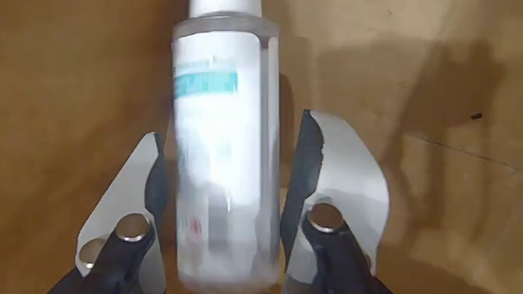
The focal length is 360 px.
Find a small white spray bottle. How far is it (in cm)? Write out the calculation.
Pixel: (226, 119)
Endpoints: (173, 95), (278, 94)
Span in the image = sqrt((278 - 173)**2 + (95 - 94)**2) = 105 px
True span ~ 3.2 cm
Distance = focal length * true span / span in the image = 360 * 3.2 / 105 = 11.0 cm
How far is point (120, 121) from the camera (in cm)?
14.1
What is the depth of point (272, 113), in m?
0.11
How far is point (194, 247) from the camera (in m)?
0.11
